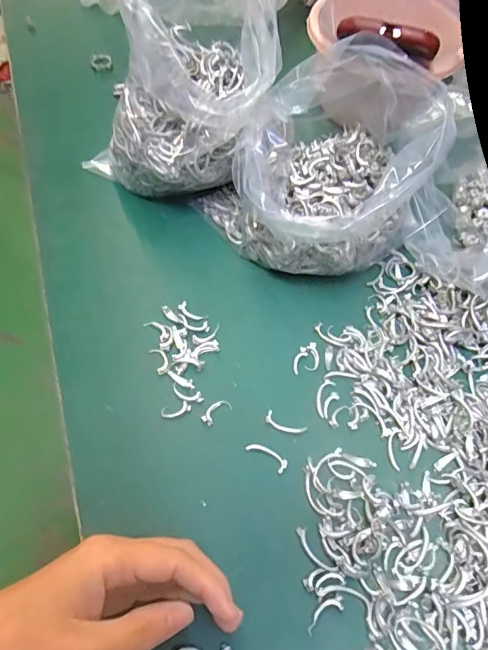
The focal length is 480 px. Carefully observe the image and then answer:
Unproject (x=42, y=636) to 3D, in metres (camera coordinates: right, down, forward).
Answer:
(-0.088, 0.137, 0.209)

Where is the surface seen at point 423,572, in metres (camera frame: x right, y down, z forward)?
(0.110, 0.152, 0.292)

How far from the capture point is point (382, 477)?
1.043ft

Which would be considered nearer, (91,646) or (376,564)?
(91,646)

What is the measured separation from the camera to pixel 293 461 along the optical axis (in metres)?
0.321

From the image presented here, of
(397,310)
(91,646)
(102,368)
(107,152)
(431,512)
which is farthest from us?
(107,152)

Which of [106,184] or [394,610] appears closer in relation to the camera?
[394,610]

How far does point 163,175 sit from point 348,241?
154 millimetres

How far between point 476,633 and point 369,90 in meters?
0.361

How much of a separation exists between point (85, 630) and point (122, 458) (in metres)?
0.115

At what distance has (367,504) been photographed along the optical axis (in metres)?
0.308

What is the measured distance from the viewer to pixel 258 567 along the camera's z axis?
289mm

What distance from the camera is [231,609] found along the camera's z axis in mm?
235

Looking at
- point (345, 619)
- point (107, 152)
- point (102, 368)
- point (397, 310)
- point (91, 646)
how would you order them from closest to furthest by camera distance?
1. point (91, 646)
2. point (345, 619)
3. point (102, 368)
4. point (397, 310)
5. point (107, 152)

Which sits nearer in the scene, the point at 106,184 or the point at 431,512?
the point at 431,512

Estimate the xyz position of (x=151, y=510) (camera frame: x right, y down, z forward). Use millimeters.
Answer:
(-59, 119, 306)

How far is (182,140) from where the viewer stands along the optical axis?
36.2 centimetres

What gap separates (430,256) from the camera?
403 millimetres

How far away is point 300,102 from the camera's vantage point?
1.184ft

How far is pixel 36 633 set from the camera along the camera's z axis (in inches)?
8.20

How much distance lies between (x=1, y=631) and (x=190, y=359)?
0.192 m

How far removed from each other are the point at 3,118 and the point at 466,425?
1.576 meters

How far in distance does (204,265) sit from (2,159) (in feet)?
4.046
